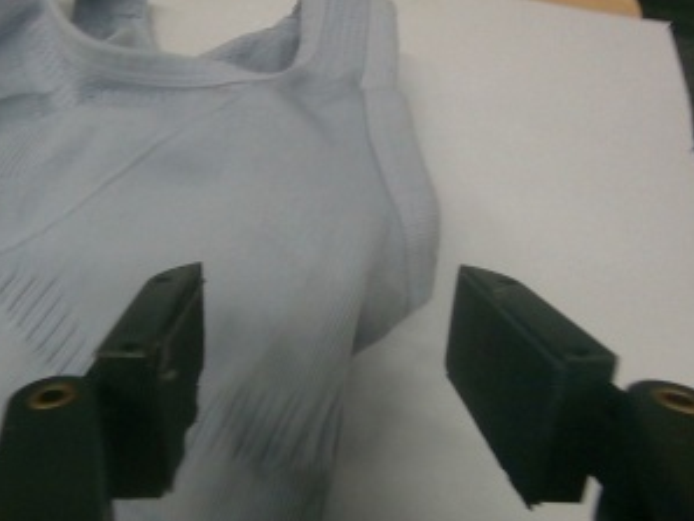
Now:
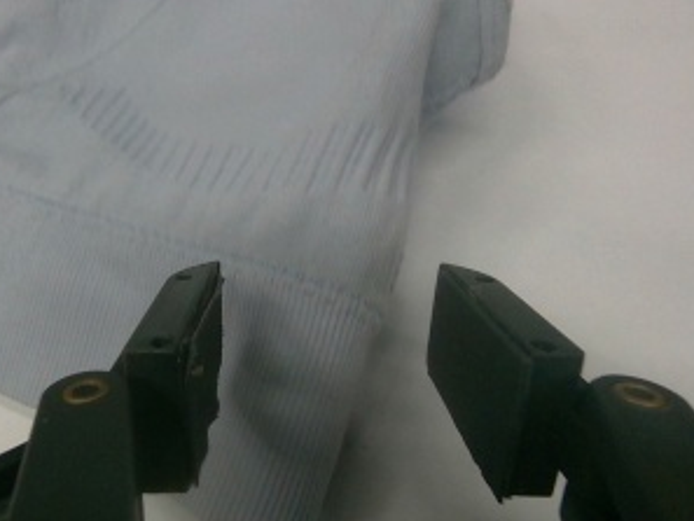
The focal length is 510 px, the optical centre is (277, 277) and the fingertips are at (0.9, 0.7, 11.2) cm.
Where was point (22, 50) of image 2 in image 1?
out of view
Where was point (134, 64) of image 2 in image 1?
[67, 250]
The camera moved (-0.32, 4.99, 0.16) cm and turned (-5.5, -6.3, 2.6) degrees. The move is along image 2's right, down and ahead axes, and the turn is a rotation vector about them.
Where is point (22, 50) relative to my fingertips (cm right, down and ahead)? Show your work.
In image 1: out of view, so can't triangulate
Depth by eye ≈ 18.3 cm
Right of the camera = (x - centre x) × depth / focal length = (22 - 277) × 18.3 / 510 = -9.2 cm
Down from the camera = (y - centre y) × depth / focal length = (50 - 277) × 18.3 / 510 = -8.1 cm
From the fingertips = (right, down, depth) - fingertips = (-9.2, -8.1, 18.3) - (0.9, 0.7, 11.2) = (-10.1, -8.8, 7.1) cm
Is that point where the fingertips would close? no
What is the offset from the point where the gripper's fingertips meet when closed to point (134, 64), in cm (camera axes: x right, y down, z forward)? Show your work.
In image 1: (67, 250)
Lens distortion: small
Corrected for the turn = (67, 250) rotated by (5.5, 6.3, -2.6) degrees = (126, 211)
Shift in y = 211 - 64 = 147 px
Pixels from centre = 211 - 277 = -66 px
Depth = (focal length × move down - pixels from centre × move ahead) / shift = (510 × 4.99 - (-66) × 0.16) / 147 = (2544.9 - (-10.56)) / 147 = 2555.46 / 147 = 17.4 cm
Right of the camera = (x - centre x) × depth / focal length = (134 - 277) × 17.4 / 510 = -4.9 cm
Down from the camera = (y - centre y) × depth / focal length = (64 - 277) × 17.4 / 510 = -7.3 cm
From the fingertips = (right, down, depth) - fingertips = (-4.9, -7.3, 17.4) - (0.9, 0.7, 11.2) = (-5.8, -8.0, 6.2) cm
Is that point where the fingertips would close? no
